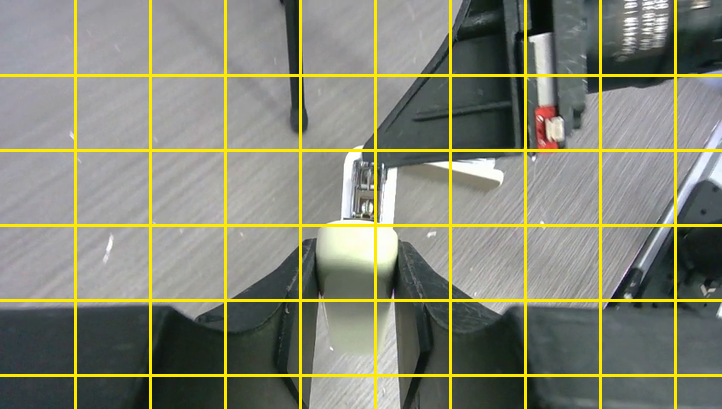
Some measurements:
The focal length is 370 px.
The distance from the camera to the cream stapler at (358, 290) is 12.9 cm.
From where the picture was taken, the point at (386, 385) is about 31.4 cm away.
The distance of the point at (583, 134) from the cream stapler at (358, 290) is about 42.6 cm.
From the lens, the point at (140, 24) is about 40.6 cm away.
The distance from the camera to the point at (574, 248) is 38.2 cm.
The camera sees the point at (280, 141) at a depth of 38.0 cm.
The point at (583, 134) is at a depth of 43.9 cm.
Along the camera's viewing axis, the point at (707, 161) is 44.9 cm out.
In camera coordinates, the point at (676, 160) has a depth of 44.4 cm.
